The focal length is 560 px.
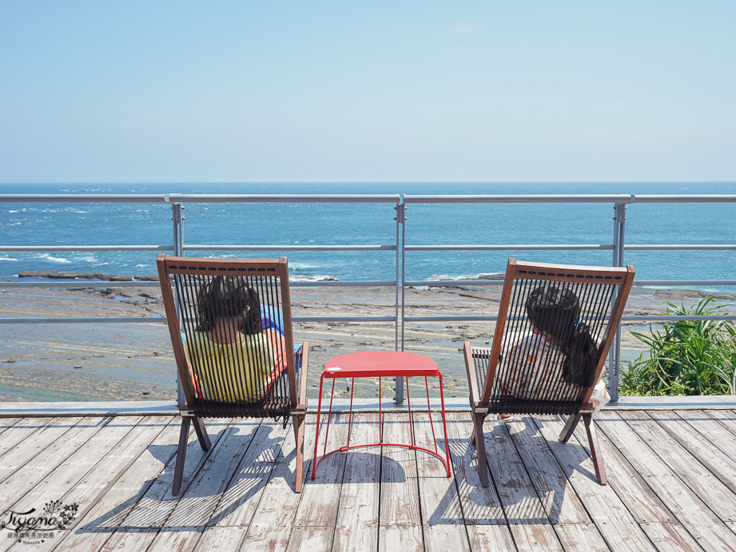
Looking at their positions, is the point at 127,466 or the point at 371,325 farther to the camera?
the point at 371,325

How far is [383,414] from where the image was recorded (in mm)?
3251

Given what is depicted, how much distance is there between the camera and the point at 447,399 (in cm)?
347

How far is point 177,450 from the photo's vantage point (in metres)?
2.62

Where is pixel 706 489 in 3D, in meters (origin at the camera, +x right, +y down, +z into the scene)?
(1.43, 0.90, 2.31)

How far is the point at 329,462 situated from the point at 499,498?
82 cm

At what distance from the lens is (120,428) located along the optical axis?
3.09 m

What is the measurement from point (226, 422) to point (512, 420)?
5.35 feet

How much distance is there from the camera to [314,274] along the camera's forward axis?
916 inches

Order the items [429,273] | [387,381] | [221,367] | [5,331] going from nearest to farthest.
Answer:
[221,367], [387,381], [5,331], [429,273]

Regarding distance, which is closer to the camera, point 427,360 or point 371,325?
point 427,360

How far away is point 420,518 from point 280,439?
3.41 feet

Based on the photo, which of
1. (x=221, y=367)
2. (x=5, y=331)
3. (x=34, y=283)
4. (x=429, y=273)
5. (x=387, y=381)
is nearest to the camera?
(x=221, y=367)

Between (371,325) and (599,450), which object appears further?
(371,325)

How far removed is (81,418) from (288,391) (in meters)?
1.55

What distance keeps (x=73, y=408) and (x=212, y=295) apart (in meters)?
1.76

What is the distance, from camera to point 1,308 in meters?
14.8

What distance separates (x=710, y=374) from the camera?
440cm

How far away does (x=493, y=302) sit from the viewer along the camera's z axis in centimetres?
1451

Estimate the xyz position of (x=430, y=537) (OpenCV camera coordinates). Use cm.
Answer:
(22, 94, 199)

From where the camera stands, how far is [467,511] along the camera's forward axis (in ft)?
7.15

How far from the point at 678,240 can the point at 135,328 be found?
34.2m

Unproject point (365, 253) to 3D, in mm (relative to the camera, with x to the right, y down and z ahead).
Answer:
(-115, -1148, 28601)
